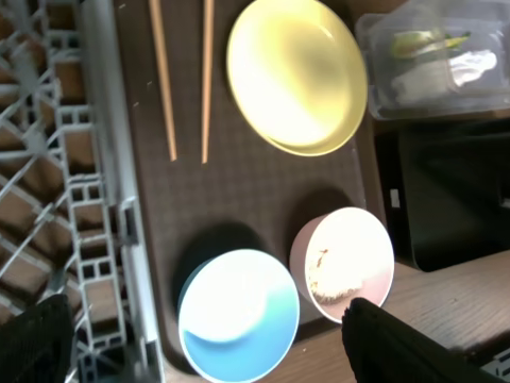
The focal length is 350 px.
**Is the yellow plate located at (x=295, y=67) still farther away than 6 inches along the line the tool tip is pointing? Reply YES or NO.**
YES

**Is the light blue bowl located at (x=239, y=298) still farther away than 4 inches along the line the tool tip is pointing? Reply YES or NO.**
YES

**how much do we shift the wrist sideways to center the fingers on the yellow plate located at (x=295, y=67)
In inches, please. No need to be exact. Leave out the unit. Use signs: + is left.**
-4

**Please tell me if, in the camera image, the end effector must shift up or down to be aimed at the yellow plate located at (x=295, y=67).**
up

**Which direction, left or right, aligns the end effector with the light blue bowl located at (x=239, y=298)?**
right

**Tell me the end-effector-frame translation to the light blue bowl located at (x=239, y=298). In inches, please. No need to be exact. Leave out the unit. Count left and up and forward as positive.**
-1, -7, 8

